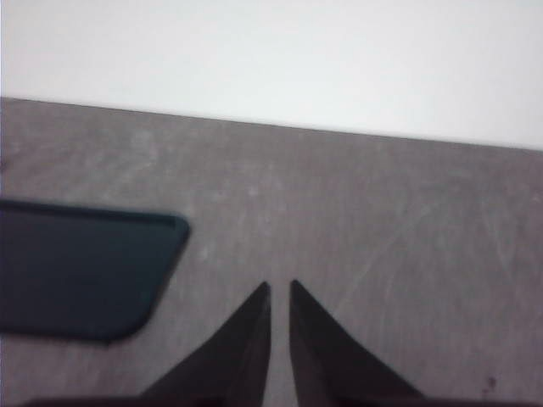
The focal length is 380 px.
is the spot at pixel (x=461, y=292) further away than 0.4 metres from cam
no

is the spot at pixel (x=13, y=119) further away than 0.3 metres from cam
yes

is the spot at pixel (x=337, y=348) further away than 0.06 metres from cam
yes

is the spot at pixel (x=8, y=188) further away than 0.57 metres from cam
no

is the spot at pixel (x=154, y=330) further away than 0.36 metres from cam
no

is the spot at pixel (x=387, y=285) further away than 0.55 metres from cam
no

